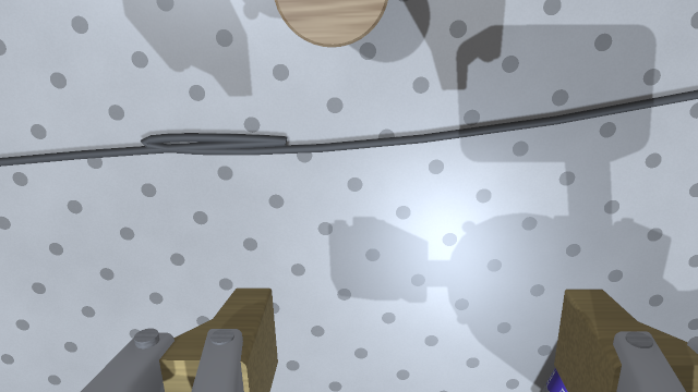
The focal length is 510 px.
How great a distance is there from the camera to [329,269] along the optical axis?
0.223 m

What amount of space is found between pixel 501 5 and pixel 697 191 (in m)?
0.111

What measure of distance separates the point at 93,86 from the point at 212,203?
63 mm

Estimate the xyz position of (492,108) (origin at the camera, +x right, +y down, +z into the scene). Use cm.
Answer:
(5.5, -3.3, 19.5)

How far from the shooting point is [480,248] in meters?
0.218

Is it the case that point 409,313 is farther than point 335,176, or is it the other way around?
point 409,313

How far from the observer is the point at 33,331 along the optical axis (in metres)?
0.240

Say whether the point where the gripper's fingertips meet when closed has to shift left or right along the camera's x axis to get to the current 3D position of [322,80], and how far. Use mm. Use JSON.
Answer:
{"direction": "left", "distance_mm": 26}

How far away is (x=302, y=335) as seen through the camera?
237 mm

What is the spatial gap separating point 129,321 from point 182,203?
68 millimetres

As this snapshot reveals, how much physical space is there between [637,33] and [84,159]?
216 mm

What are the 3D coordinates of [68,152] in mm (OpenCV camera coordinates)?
(-111, -17, 203)

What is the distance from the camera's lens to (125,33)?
0.615 ft

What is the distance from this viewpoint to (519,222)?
0.699 feet

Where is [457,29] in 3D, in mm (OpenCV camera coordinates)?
(39, -60, 185)

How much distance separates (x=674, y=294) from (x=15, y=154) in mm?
284

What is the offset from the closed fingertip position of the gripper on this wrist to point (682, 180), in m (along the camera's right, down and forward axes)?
(0.117, -0.038, 0.080)

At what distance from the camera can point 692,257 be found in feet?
0.713

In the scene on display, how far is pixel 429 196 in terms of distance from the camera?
20.9cm

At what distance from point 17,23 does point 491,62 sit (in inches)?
6.85

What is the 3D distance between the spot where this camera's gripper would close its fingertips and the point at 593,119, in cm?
12.2

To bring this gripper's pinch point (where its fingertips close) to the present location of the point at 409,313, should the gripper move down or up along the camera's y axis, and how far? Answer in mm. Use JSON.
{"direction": "down", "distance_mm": 21}

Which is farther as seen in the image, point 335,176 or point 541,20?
point 335,176

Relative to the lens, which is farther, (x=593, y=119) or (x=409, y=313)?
(x=409, y=313)

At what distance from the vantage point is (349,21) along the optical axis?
0.131m
